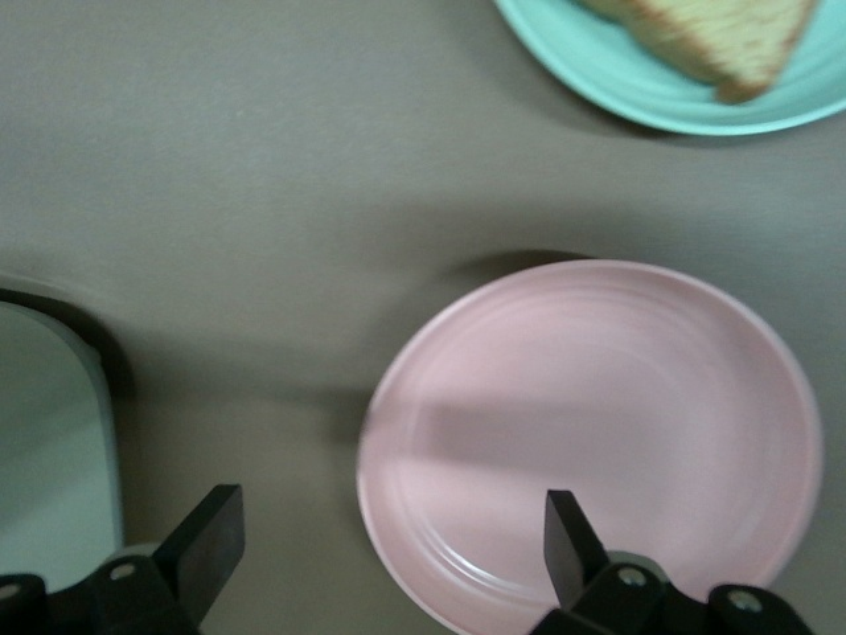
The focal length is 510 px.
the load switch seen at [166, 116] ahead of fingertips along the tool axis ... load switch not visible
